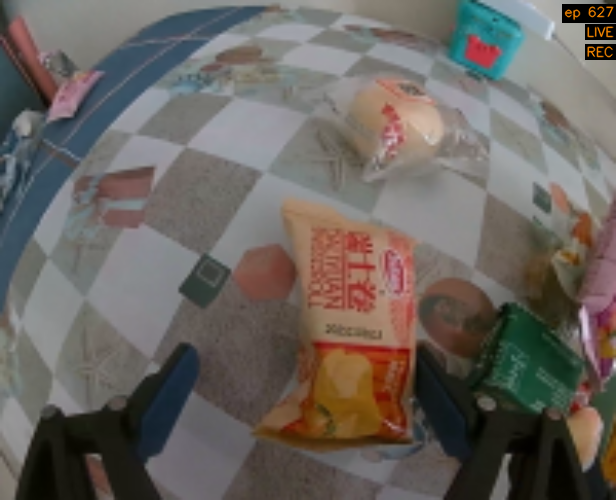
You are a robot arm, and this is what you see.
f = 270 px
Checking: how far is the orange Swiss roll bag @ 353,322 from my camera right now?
8.5cm.

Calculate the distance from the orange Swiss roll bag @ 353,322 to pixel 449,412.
4.6cm.

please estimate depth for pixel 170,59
23.7cm.

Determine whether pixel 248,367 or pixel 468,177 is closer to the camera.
Pixel 248,367.

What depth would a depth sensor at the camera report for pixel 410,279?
9.9cm.

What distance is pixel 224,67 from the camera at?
21.3cm.

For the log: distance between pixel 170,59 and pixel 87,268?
26.5cm.

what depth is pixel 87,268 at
13.4cm.

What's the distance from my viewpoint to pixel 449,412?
6.7cm.

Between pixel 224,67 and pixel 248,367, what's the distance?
25.9cm.

